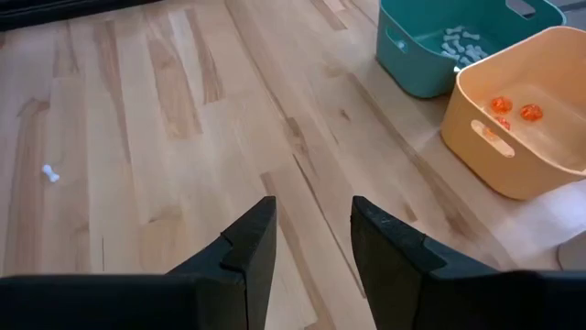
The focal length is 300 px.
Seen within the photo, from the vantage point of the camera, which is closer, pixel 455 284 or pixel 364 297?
pixel 455 284

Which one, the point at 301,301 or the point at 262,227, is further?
the point at 301,301

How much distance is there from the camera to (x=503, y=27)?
425 mm

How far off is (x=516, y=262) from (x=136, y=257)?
1.163ft

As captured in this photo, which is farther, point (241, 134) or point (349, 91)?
point (349, 91)

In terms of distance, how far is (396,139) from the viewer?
0.35 meters

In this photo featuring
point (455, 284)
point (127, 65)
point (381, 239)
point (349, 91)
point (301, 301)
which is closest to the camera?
point (455, 284)

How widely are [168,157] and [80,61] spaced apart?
0.24 m

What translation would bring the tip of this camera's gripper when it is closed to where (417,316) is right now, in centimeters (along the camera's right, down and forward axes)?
(1.6, 1.4, -4.6)

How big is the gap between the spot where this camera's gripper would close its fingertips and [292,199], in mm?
203

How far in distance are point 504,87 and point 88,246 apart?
1.677 ft

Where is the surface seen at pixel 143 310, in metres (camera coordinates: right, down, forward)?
(-0.017, 0.017, 0.035)

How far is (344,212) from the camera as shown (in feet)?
0.99

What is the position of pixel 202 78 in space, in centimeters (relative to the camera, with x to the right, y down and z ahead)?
(-12.2, -12.0, 41.5)

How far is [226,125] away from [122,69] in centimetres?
19.6

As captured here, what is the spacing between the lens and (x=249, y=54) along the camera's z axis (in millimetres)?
443

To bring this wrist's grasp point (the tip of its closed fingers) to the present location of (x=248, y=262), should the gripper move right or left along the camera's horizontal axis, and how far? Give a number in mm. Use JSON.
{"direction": "left", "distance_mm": 19}

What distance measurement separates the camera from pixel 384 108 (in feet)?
1.25

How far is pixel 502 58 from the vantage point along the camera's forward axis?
32.3 cm

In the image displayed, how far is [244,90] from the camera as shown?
0.40 m

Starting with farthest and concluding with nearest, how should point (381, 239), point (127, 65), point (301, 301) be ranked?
point (127, 65), point (301, 301), point (381, 239)

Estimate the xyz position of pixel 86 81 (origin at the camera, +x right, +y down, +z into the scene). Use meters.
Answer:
(-0.285, -0.117, 0.414)

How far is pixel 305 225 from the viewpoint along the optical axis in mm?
295

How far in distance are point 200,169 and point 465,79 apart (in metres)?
0.30

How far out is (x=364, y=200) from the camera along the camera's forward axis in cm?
10.4

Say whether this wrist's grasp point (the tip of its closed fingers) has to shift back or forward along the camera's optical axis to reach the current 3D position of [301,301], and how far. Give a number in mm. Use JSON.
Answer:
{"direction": "forward", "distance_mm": 148}

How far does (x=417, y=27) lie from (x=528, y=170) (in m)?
0.28
